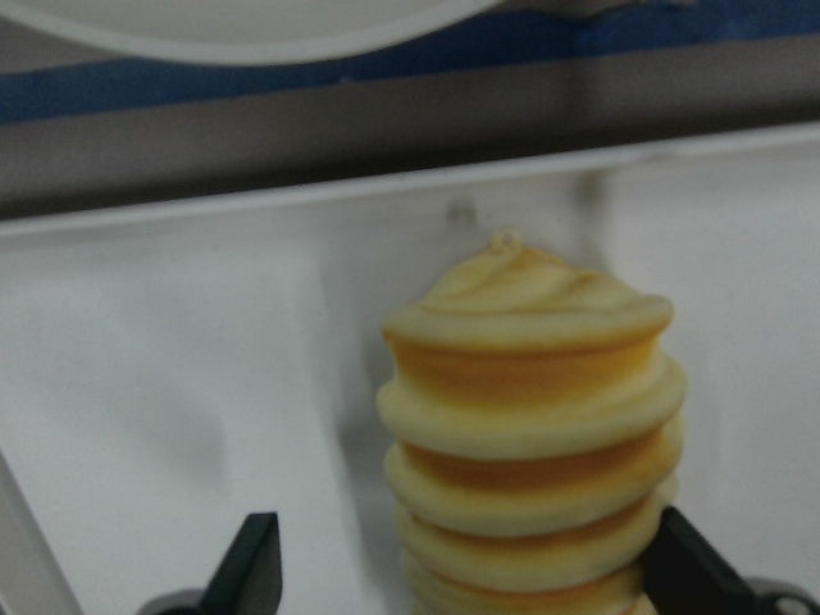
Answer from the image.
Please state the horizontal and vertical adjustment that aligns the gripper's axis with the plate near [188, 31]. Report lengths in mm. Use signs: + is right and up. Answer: (-48, 109)
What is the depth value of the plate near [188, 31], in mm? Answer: 97
